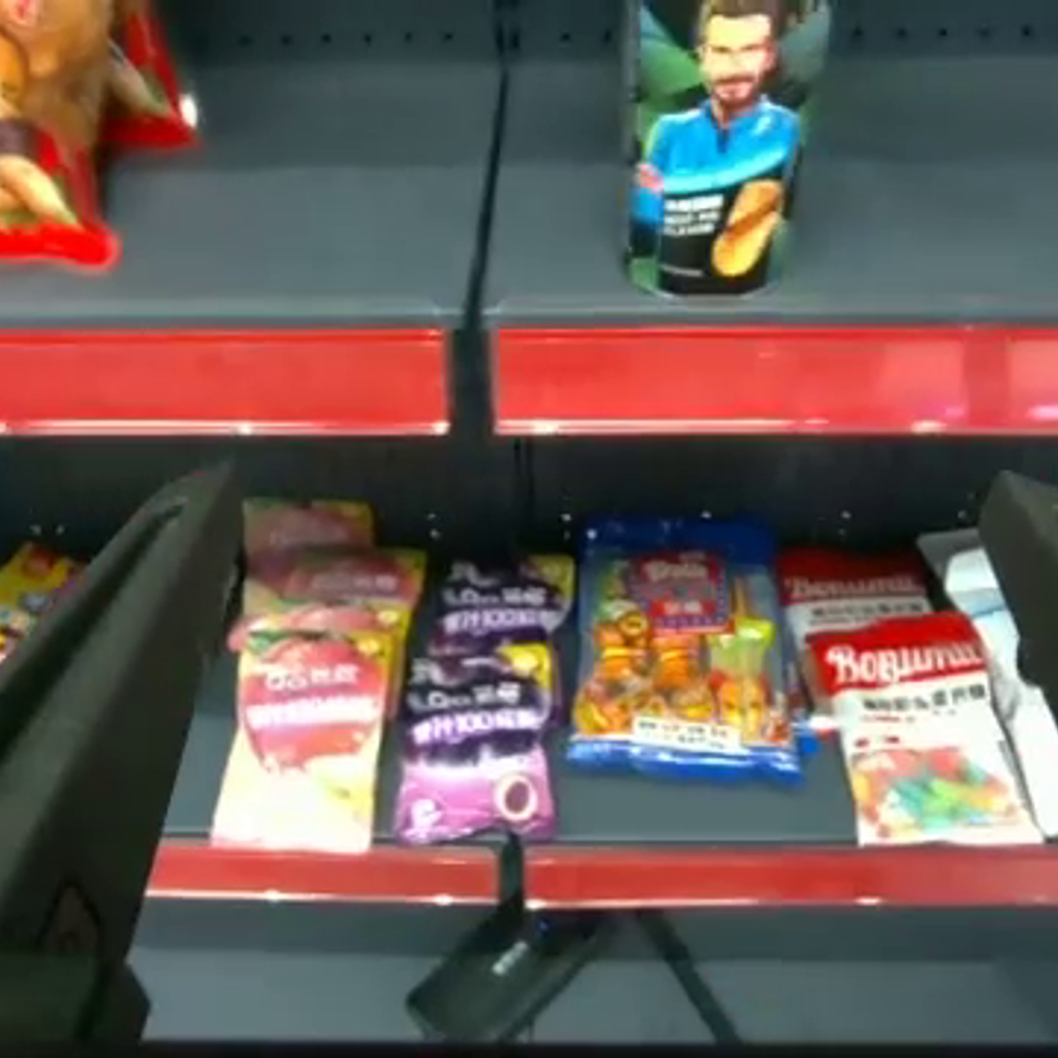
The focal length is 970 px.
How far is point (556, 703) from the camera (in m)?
0.73
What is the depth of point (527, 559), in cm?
82.2
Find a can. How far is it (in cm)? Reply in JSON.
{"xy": [727, 57], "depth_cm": 30.8}
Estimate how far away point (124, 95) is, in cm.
49.2
